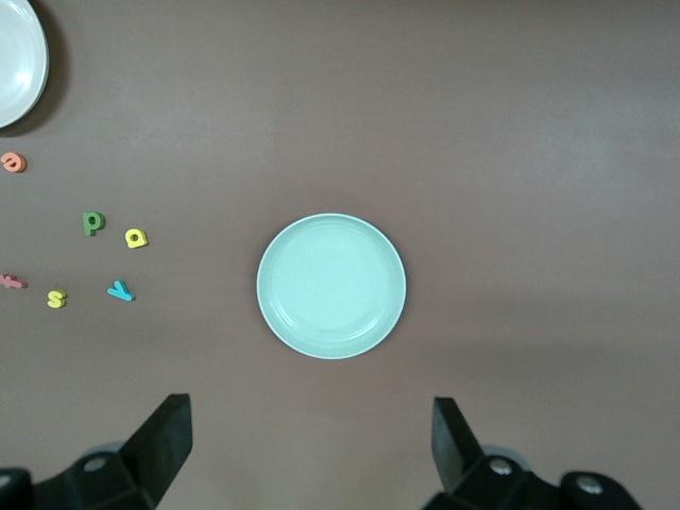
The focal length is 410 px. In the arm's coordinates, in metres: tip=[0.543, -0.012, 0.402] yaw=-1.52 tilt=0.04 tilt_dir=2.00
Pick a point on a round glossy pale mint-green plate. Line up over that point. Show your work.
Round glossy pale mint-green plate: pixel (332, 278)
Spot straight below the gripper: (342, 262)
Error right in the image ≈ -0.015 m
Error up in the image ≈ -0.023 m
Image right, in the arm's axes = (cos(yaw), sin(yaw)) = (cos(-1.52), sin(-1.52)) = (0.051, -0.999)
Image up, in the arm's axes = (-sin(yaw), cos(yaw)) = (0.999, 0.051)
Move = error right · image right + error up · image up = -0.015 · (0.051, -0.999) + (-0.023) · (0.999, 0.051) = (-0.024, 0.014) m
Goal = tip + move = (0.543, -0.012) + (-0.024, 0.014) = (0.519, 0.002) m
Length of the move = √((-0.024)² + 0.014²) = 0.028 m
Lined up already (within 0.02 m)? 0.028 ≥ 0.02, so no
